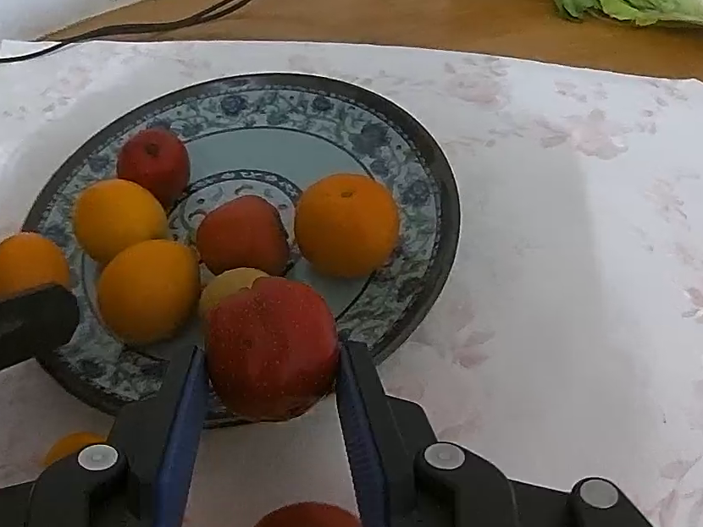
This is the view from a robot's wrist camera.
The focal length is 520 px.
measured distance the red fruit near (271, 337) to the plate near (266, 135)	5.8 in.
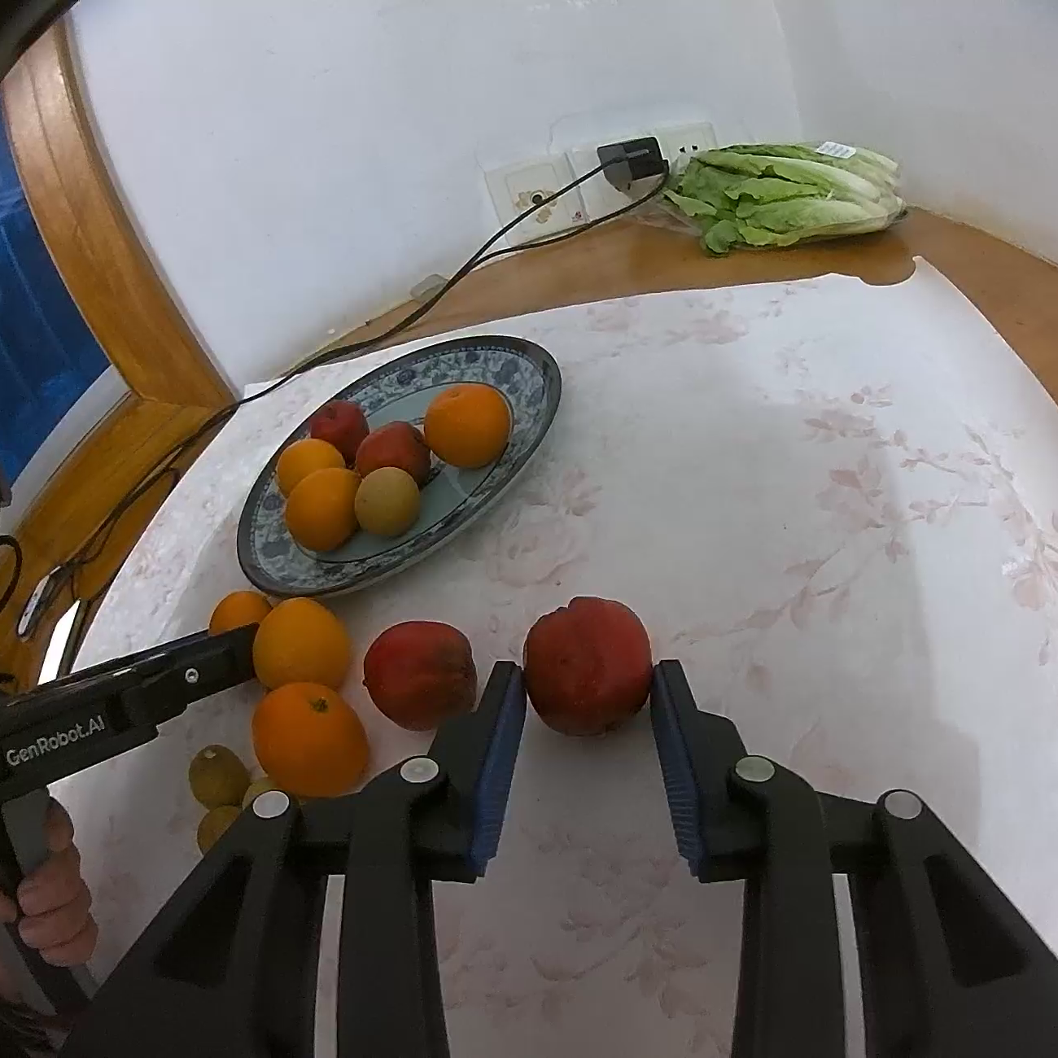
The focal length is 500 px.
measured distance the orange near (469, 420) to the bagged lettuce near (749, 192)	12.1 in.
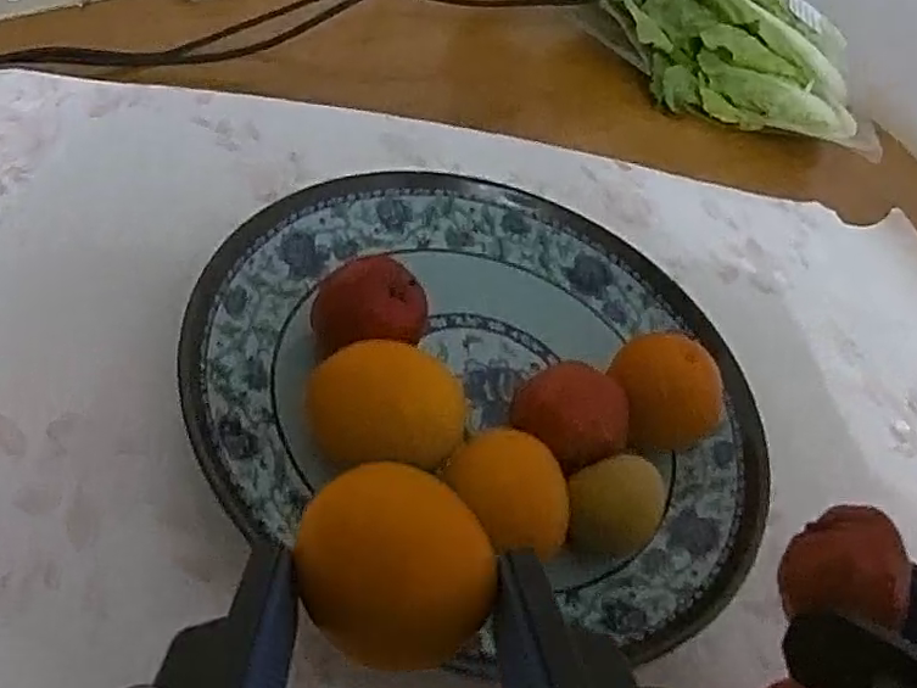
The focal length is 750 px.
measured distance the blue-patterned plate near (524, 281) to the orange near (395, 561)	6.4 in.
